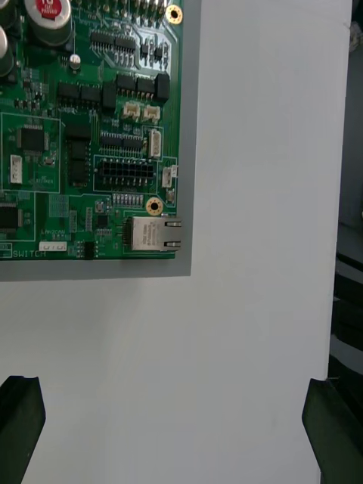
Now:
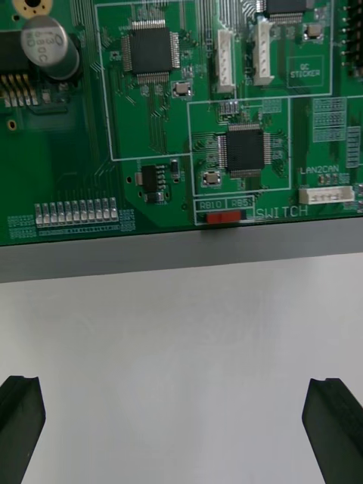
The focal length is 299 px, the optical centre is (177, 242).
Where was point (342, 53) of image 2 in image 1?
[66, 173]
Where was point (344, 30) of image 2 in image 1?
[66, 162]
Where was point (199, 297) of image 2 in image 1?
[38, 319]
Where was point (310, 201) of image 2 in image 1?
[45, 249]
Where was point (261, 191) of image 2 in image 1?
[16, 241]
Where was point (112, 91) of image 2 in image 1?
out of view
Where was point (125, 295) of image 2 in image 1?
out of view
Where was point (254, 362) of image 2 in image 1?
[84, 376]
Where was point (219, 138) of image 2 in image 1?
out of view
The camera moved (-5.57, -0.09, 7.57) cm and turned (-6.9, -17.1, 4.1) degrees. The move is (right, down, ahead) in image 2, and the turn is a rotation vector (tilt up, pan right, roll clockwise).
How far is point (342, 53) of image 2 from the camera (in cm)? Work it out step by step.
In image 1: (66, 173)
Lens distortion: too large to triangulate
Estimated depth ≈ 7.5 cm
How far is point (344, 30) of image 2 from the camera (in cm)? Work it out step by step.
In image 1: (66, 162)
Lens distortion: small
Corrected for the turn = (66, 162) rotated by (6.9, 17.1, -4.1) degrees = (151, 133)
Parallax in x = 151 - 344 = -193 px
Pixels from centre = 151 - 177 = -26 px
Depth = (focal length * move right - pixels from centre * move ahead) / parallax = (299 * (-5.57) - (-26) * 7.57) / (-193) = (-1665.43 - (-196.82)) / (-193) = -1468.61 / (-193) = 7.6 cm
